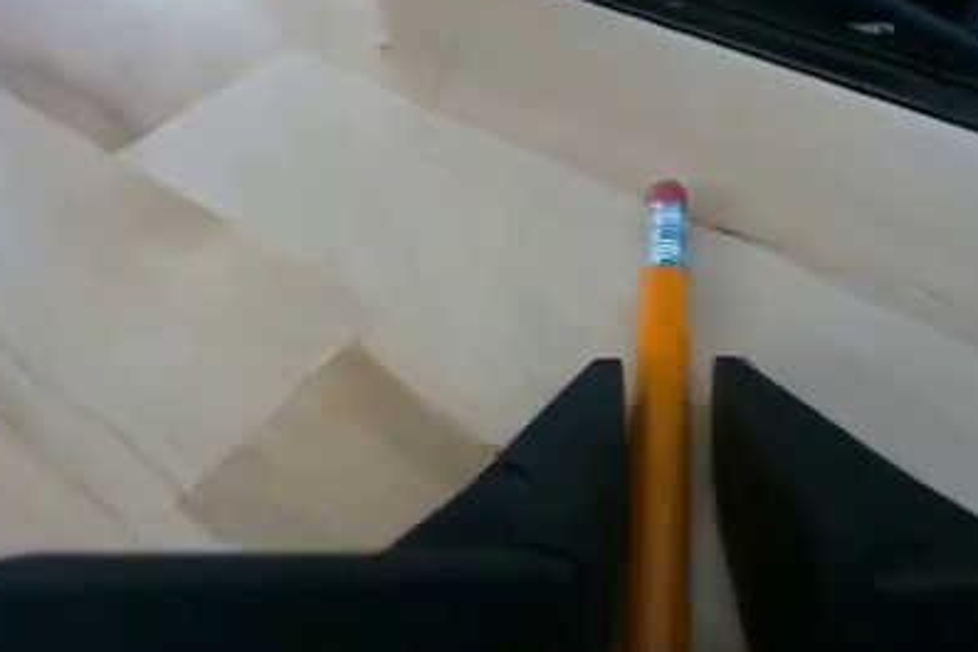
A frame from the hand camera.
Query: From the gripper's perspective, how far above or below its aim is the orange pencil near (663, 282)? Tell me briefly.
Result: 0.018 m up in the wrist view.
